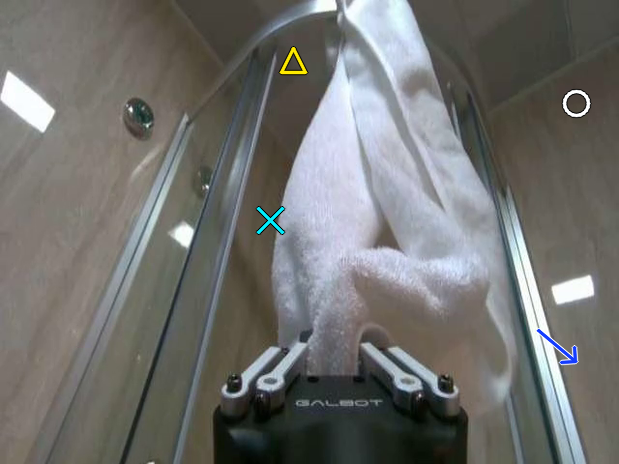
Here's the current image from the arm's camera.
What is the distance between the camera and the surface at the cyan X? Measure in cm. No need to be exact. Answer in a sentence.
It's 139 centimetres away.

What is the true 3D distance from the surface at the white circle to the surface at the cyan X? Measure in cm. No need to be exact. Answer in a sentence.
The distance is about 121 centimetres.

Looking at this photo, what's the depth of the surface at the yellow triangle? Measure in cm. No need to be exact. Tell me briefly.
132 centimetres.

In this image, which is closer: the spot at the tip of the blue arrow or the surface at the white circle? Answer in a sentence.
The spot at the tip of the blue arrow is in front.

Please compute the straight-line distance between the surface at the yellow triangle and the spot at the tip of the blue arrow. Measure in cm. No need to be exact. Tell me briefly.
Best guess: 122 centimetres.

